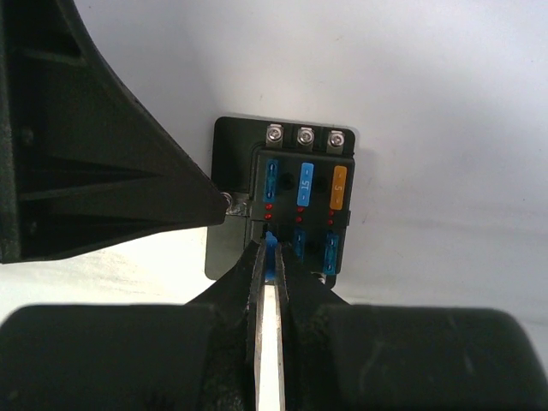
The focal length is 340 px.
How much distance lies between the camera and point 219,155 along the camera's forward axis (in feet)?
0.565

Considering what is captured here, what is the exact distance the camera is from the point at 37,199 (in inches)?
4.02

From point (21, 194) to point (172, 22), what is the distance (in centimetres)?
11.3

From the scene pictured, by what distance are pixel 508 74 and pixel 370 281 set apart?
0.128 metres

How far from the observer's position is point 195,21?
0.163 m

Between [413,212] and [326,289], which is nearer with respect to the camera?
[326,289]

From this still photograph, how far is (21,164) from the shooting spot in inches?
3.67

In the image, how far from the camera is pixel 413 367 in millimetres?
30

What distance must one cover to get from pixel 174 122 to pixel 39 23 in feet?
0.286

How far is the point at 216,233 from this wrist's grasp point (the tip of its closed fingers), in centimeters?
4.2

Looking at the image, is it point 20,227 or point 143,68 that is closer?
point 20,227

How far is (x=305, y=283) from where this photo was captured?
0.307 feet

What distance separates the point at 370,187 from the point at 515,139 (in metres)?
0.080

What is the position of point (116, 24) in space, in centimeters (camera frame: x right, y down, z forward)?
(-7.9, -9.0, 16.4)

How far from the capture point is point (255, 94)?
0.170m

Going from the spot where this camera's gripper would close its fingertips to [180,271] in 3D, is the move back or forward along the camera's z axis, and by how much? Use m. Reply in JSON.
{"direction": "forward", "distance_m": 0.038}

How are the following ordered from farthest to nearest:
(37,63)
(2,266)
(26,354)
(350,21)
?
(2,266) > (350,21) > (37,63) > (26,354)

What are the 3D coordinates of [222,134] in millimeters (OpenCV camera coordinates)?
(-28, -37, 171)

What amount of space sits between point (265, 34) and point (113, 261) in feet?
0.473

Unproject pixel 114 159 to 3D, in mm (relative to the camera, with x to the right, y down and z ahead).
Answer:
(-54, -16, 112)

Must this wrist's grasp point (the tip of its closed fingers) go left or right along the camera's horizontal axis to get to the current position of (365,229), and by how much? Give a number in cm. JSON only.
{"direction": "right", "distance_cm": 5.4}

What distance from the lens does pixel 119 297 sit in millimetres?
189

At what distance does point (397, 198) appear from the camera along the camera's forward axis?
0.591ft

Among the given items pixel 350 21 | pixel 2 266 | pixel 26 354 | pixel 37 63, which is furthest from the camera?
pixel 2 266

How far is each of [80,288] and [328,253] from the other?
0.139m

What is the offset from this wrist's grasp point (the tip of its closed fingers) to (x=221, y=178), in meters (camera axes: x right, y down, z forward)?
(-0.023, -0.033, 0.025)
